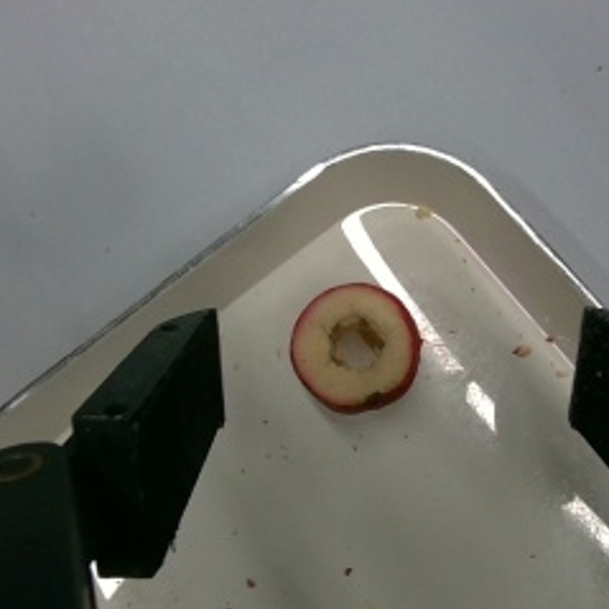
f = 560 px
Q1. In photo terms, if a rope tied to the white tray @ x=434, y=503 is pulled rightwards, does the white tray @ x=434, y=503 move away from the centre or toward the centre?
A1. away from the centre

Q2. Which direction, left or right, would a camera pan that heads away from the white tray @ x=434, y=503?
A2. left

